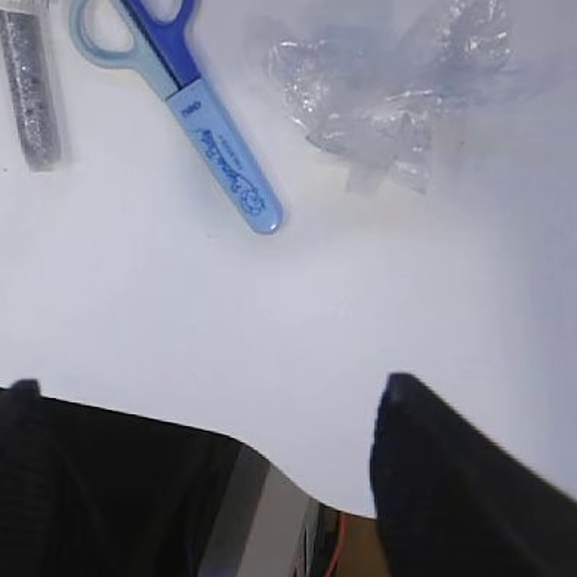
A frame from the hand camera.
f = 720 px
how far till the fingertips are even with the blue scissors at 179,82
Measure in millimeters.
Close to 192 millimeters.
